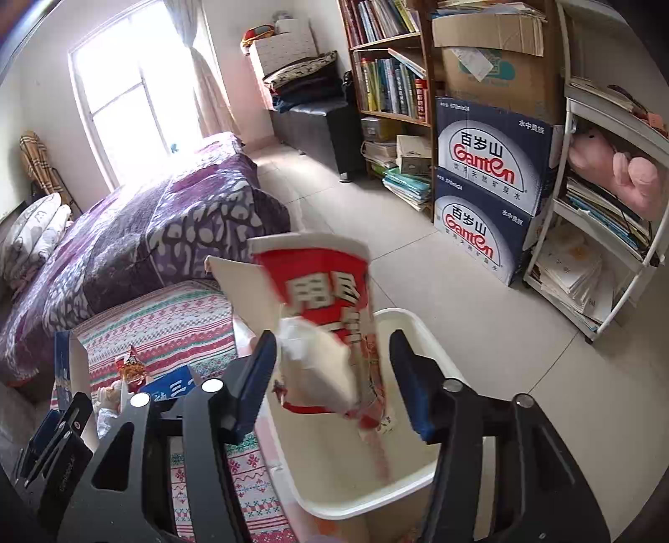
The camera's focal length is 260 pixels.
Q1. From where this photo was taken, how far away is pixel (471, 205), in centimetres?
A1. about 64.5 centimetres

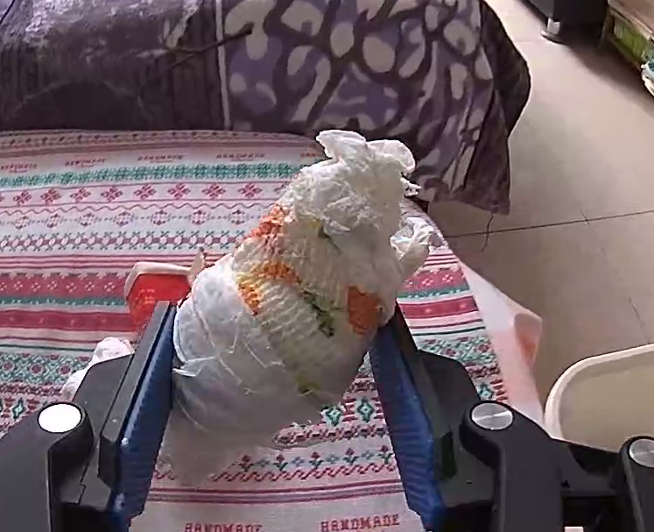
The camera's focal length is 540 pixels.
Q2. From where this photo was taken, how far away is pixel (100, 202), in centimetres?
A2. about 40.2 centimetres

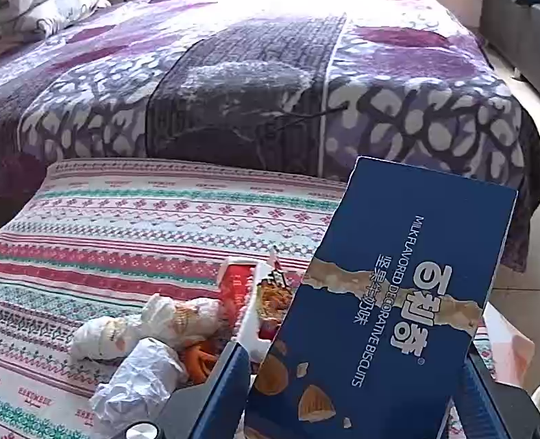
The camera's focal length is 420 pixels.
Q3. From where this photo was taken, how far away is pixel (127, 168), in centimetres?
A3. about 57.1 centimetres

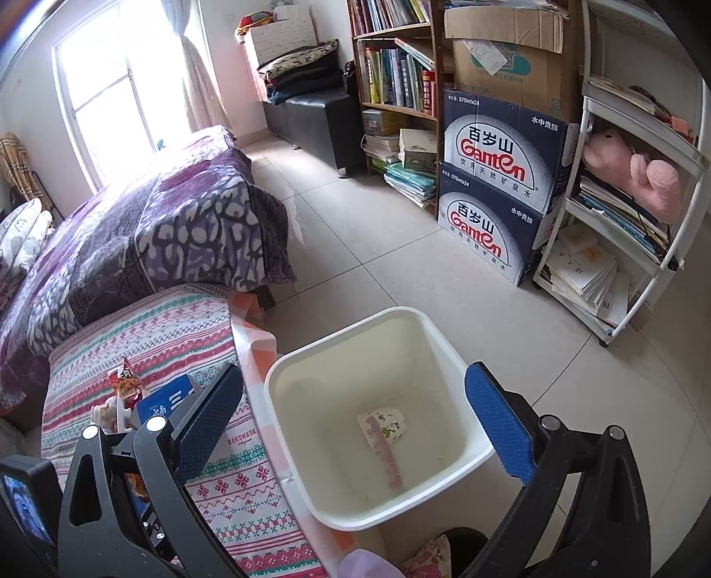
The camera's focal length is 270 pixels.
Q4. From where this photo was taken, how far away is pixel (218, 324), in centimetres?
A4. about 38.2 centimetres

